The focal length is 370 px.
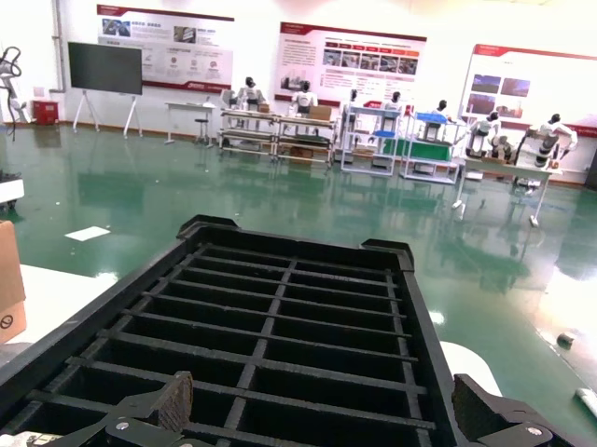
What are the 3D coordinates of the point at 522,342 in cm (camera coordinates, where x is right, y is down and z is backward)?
(124.8, 65.4, -203.0)

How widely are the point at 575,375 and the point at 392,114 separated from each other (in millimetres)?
4504

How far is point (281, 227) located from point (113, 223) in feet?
4.491

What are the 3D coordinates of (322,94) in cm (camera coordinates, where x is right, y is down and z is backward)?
(36.1, -218.0, -604.6)

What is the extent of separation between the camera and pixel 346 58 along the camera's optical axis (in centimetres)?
583.7

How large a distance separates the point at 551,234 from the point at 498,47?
317.6cm

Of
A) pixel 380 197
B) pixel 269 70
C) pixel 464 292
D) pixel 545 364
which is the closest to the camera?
pixel 545 364

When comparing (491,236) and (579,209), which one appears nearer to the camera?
(491,236)

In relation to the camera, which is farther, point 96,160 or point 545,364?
point 96,160

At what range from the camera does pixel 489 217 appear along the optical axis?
4.348 meters

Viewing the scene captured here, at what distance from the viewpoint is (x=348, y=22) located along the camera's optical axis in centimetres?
570.7

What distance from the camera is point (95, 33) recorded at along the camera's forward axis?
238.80 inches

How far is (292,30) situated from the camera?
229.49 inches

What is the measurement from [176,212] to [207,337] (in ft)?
10.292

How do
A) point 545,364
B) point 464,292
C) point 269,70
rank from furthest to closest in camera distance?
point 269,70 → point 464,292 → point 545,364

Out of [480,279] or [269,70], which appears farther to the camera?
[269,70]

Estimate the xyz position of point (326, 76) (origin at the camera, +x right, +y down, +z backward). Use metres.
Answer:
(0.417, -2.438, -5.951)

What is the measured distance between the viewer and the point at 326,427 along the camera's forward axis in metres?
0.287

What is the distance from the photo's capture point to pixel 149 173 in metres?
4.428

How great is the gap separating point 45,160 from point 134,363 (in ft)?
16.850

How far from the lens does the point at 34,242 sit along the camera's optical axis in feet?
8.079

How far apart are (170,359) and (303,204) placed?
3.617m

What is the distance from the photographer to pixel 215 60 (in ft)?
19.827
